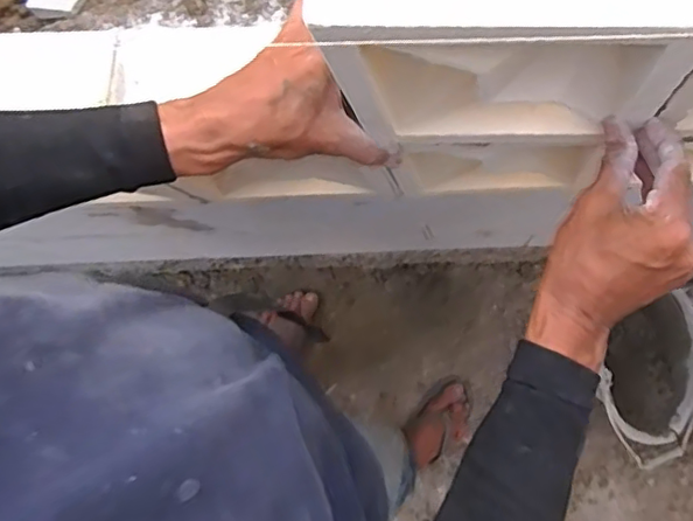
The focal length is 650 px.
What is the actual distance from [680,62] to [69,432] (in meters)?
0.335

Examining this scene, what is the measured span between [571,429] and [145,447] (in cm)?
23.7

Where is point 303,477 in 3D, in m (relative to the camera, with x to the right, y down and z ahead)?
(-0.019, 0.126, 0.435)

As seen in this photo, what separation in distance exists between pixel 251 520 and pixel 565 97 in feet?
0.958

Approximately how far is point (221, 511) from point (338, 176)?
1.243ft

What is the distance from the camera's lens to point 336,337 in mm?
1432

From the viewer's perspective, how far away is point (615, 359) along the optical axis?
3.969ft

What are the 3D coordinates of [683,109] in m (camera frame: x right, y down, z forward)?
(0.223, -0.099, 0.388)

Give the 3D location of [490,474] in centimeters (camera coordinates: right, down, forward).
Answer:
(8.7, 12.1, 39.3)

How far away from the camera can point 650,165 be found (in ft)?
1.325

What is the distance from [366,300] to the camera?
1.423m

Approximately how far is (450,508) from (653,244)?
0.193 metres

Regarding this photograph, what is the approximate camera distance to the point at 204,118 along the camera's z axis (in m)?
0.438

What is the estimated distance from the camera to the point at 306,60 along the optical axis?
0.439 metres

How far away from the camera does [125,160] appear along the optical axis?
44.1 centimetres

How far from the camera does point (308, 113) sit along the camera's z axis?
0.444 metres

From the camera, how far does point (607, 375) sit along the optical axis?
3.600 feet
